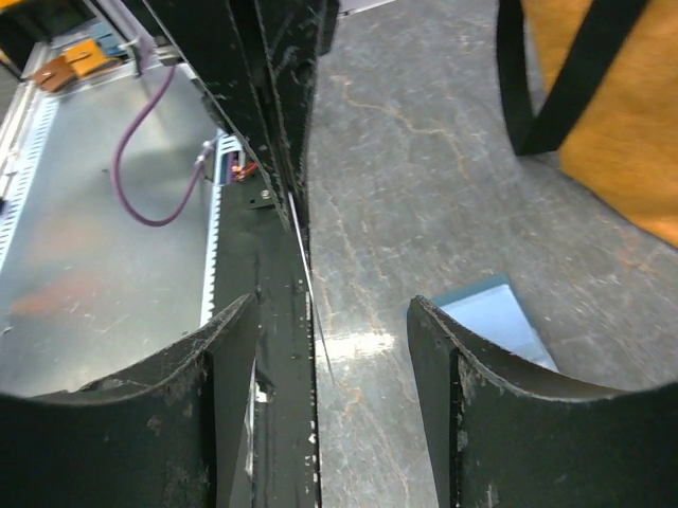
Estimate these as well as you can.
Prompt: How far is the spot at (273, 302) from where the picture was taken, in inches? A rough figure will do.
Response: The camera is 18 inches from the spot at (273, 302).

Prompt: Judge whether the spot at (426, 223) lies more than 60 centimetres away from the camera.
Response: No

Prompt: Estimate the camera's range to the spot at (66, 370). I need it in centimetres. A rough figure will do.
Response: It's roughly 48 centimetres from the lens.

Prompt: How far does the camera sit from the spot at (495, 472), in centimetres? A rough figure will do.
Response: It's roughly 7 centimetres from the lens.

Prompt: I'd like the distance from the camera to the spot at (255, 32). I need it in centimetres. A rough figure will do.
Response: Roughly 13 centimetres.

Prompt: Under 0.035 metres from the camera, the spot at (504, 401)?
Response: No

